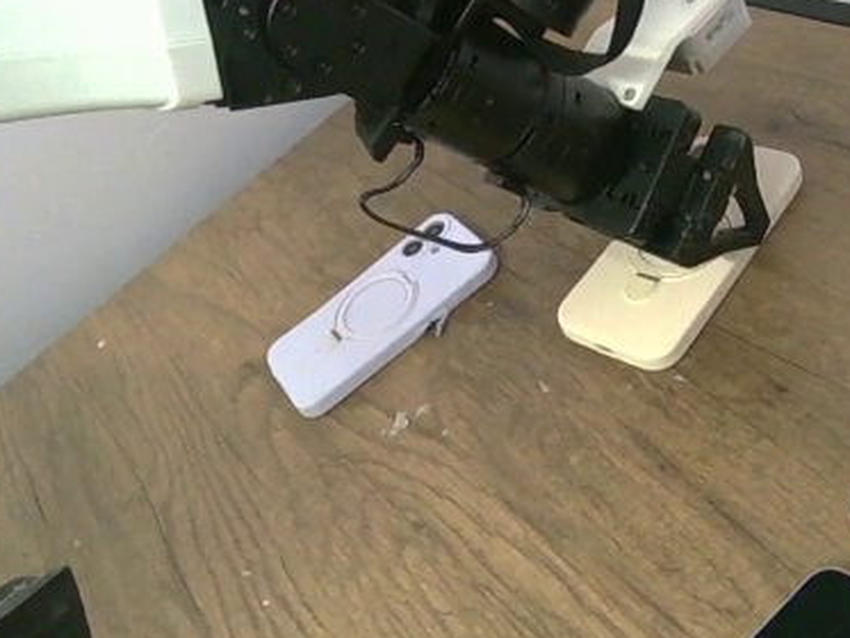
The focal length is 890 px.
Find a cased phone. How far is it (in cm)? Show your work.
Pixel: (406, 295)
Endpoints: (284, 390), (459, 250)
Size in the image = sqrt((459 - 284)^2 + (390 - 250)^2) = 224 px
True size: about 13.7 cm
Distance from the camera = focal length * true size / size in the image = 890 * 13.7 / 224 = 54.4 cm
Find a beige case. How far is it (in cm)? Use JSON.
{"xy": [639, 308], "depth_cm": 46.5}
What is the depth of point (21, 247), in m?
0.735
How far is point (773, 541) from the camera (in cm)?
36.6
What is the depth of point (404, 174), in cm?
64.2
